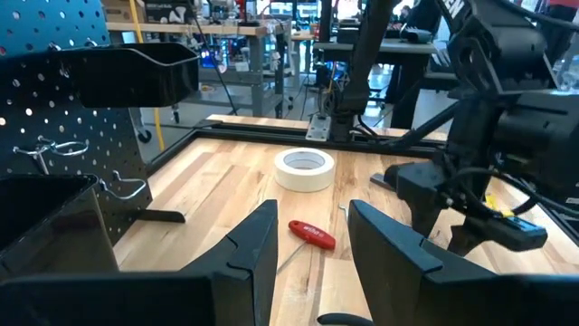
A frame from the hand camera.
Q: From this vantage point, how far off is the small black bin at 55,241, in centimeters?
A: 18.1cm
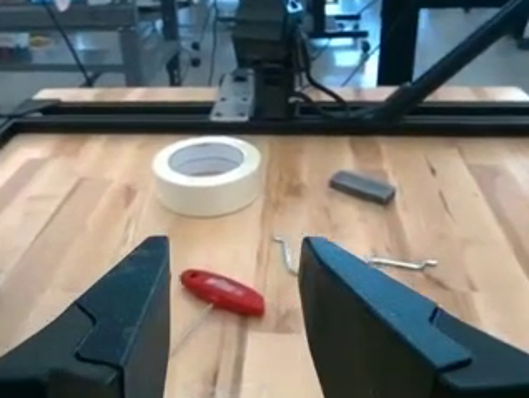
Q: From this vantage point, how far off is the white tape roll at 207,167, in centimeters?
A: 60.3cm
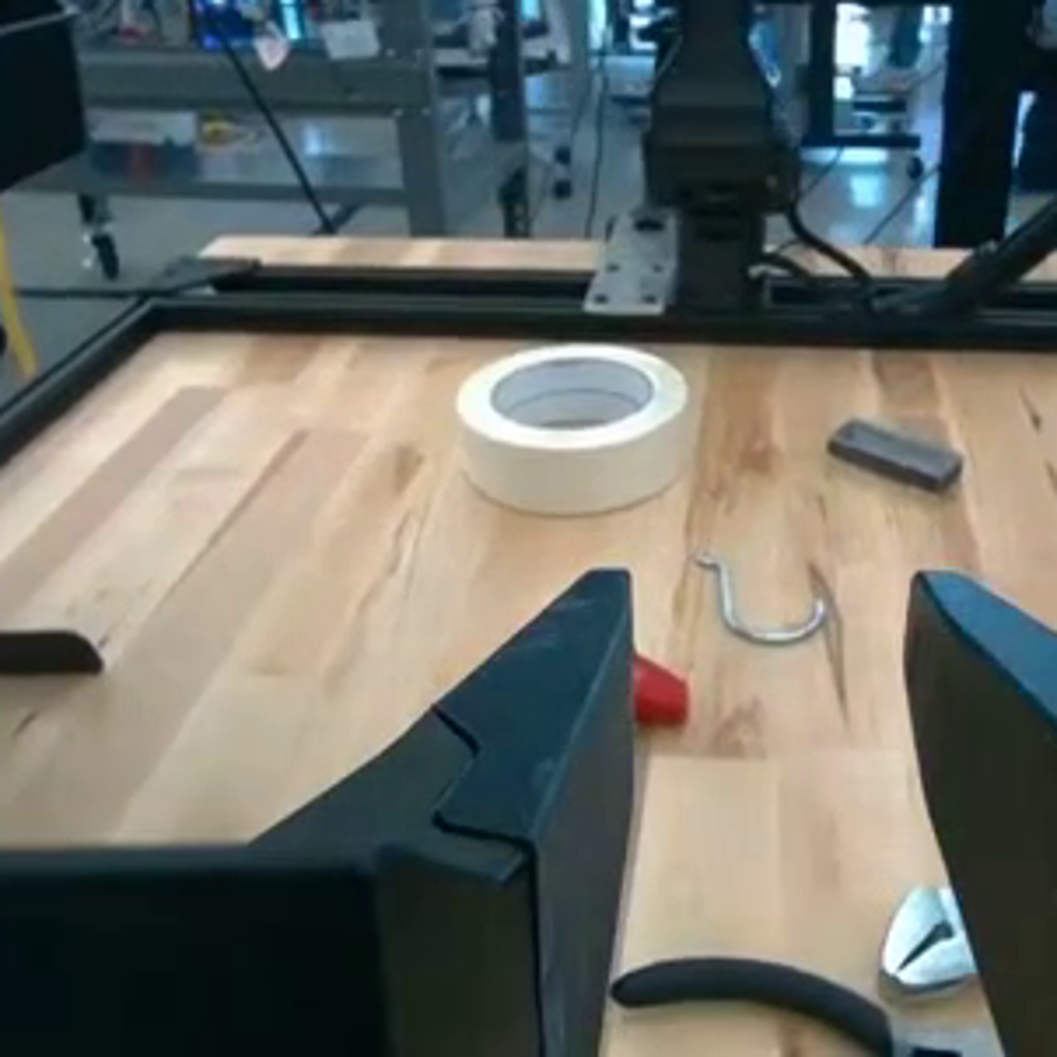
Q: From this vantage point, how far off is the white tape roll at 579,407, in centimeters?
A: 59.9cm
